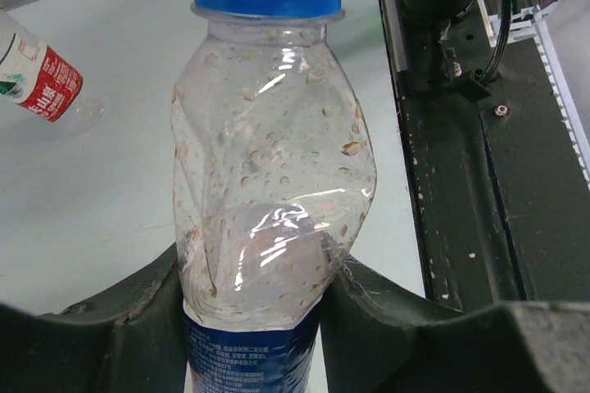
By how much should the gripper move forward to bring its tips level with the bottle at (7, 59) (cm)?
~24.4 cm

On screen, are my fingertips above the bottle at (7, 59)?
no

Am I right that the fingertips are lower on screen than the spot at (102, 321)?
no

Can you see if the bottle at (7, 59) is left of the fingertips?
yes

